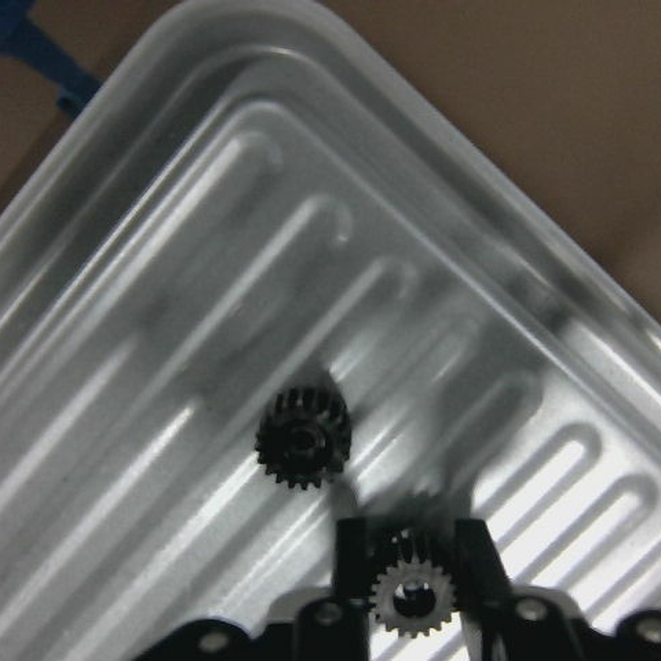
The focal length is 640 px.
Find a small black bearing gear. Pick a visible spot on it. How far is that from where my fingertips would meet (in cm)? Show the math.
Where the fingertips would meet: at (410, 561), depth: about 16.0 cm
Small black bearing gear: at (303, 437), depth: about 14.1 cm
Ahead = object depth - fingertip depth = 14.1 - 16.0 = -1.9 cm
Right of the fingertips: about -2.5 cm
Down from the fingertips: about -3.4 cm
Straight-line distance = sqrt(ahead^2 + right^2 + down^2) = sqrt((-1.9)^2 + (-2.5)^2 + (-3.4)^2) = 4.6 cm
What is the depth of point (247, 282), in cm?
14.4
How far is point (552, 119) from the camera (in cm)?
14.0
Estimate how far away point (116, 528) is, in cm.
15.5
